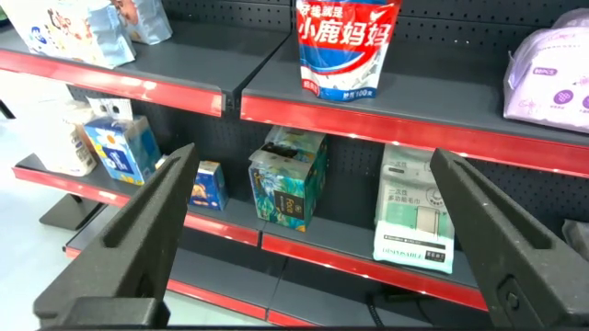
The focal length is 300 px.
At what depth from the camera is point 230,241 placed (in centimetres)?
107.0

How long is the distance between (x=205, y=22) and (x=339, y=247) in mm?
613

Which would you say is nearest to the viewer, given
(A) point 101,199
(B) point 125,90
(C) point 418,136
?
(C) point 418,136

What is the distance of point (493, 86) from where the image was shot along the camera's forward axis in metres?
0.486

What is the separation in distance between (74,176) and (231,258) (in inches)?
20.75

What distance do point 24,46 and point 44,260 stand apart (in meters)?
0.902

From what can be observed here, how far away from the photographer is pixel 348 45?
41.6 centimetres

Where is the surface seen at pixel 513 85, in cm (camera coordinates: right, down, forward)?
(30.0, -11.9, 40.0)

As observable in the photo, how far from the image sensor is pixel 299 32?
441 millimetres

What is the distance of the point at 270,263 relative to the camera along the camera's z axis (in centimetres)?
101.2

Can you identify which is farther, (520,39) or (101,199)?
(101,199)

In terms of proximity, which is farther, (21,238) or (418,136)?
(21,238)

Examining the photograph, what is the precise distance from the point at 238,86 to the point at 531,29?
537mm

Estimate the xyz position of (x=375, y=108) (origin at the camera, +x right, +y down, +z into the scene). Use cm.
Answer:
(12.3, -9.5, 44.0)

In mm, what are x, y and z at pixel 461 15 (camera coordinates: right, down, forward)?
(318, -296, 553)

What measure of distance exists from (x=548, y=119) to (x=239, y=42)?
0.541m

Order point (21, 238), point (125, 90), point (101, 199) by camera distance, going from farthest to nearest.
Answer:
point (21, 238) > point (101, 199) > point (125, 90)

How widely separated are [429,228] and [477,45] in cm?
38.7

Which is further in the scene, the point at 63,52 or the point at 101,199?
the point at 101,199

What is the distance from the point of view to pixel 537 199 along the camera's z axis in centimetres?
72.4

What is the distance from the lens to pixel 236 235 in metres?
0.732

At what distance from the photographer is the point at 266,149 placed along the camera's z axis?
2.166ft

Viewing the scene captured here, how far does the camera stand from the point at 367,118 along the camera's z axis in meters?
0.437
